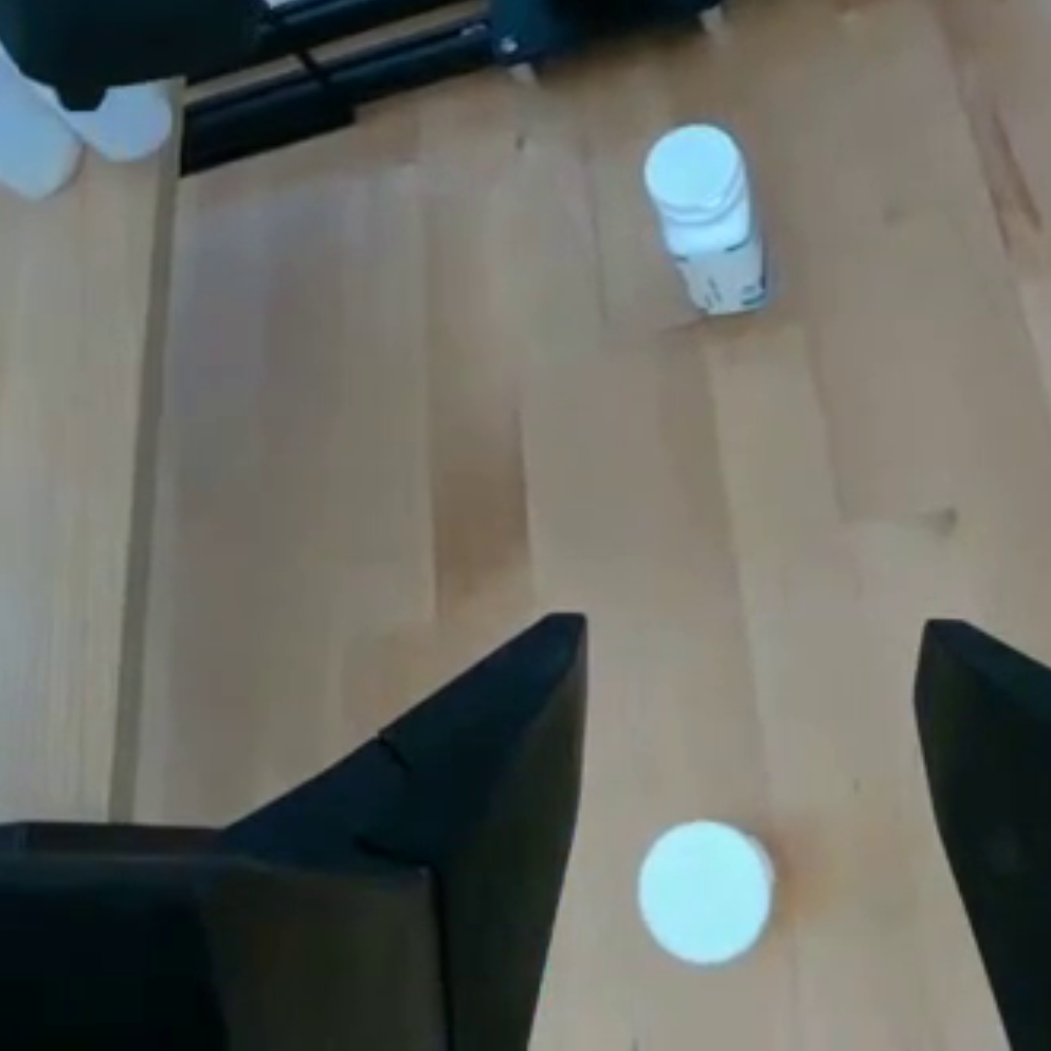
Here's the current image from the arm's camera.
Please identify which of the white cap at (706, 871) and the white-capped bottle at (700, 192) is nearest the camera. The white cap.
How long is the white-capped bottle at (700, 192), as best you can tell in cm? 8.6 centimetres.
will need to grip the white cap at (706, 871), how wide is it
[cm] 4.4 centimetres.
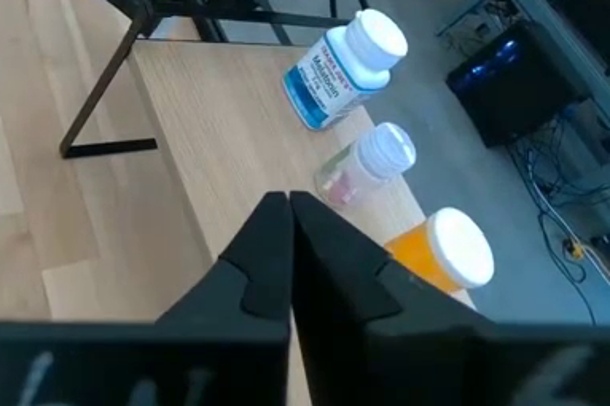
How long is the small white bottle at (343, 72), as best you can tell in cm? 9.0 centimetres.
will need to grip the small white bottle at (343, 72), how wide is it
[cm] 5.1 centimetres.
